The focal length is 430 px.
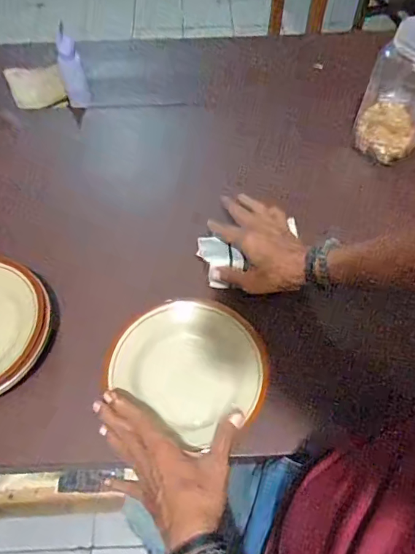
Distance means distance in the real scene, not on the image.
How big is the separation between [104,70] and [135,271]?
0.456m

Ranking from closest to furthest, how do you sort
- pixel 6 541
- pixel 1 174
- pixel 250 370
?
pixel 250 370
pixel 1 174
pixel 6 541

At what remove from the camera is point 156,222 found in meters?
1.048

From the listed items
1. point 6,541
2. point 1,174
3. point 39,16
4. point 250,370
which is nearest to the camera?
point 250,370

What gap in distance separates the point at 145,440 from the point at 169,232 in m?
0.664

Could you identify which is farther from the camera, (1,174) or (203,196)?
(203,196)

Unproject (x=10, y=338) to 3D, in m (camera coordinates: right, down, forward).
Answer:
(-0.266, 0.083, 0.578)

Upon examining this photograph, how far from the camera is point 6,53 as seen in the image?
1034 millimetres

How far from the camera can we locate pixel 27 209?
0.934 meters

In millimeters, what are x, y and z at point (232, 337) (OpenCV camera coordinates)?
(34, 83, 590)

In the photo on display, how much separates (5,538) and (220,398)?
0.966 m

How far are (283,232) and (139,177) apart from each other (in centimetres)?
51.9

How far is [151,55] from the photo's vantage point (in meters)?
1.014

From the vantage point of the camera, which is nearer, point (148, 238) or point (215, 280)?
point (215, 280)

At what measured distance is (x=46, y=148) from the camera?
3.010 feet

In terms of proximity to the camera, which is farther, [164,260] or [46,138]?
[164,260]

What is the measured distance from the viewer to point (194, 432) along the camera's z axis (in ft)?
1.717

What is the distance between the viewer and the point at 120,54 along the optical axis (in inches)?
39.48

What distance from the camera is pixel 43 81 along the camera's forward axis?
97.0 cm

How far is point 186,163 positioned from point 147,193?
114 mm

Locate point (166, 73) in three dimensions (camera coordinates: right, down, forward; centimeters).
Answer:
(-9.4, -45.8, 100.0)

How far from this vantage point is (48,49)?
1.044 m

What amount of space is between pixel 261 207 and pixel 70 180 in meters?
0.515
